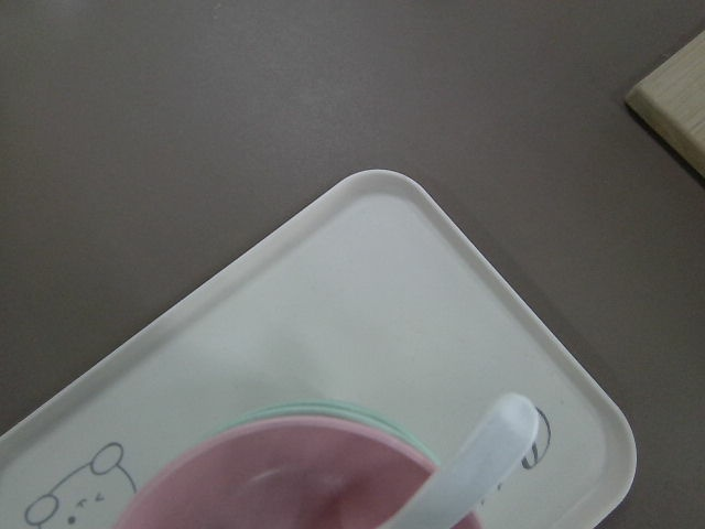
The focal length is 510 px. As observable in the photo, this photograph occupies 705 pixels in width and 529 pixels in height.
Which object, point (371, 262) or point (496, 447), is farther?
point (371, 262)

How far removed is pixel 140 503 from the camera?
16.9 centimetres

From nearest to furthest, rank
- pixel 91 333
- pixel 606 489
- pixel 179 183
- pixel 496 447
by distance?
pixel 496 447 → pixel 606 489 → pixel 91 333 → pixel 179 183

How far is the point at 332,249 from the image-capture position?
0.975 ft

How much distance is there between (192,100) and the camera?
32.4 cm

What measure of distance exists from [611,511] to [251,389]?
0.198 m

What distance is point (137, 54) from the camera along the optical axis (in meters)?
0.333

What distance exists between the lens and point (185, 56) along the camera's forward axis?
0.332 m

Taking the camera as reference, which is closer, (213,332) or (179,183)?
(213,332)

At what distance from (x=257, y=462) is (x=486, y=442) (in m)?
0.099

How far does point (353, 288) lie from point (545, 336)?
10.9 cm

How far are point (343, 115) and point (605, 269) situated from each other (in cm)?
18.1

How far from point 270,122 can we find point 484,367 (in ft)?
0.639

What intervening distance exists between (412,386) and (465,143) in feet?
0.490

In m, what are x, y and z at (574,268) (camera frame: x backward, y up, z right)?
(-0.292, -0.003, 0.126)

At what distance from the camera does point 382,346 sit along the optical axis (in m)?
0.283

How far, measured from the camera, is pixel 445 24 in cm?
33.4

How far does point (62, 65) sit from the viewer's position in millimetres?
332

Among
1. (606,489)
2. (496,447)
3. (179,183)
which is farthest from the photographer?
(179,183)

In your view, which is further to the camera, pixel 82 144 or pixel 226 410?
pixel 82 144

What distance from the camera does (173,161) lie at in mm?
314

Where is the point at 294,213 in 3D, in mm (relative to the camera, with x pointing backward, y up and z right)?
(-305, 30, -35)

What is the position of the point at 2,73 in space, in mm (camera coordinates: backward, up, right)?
(-332, 124, -230)
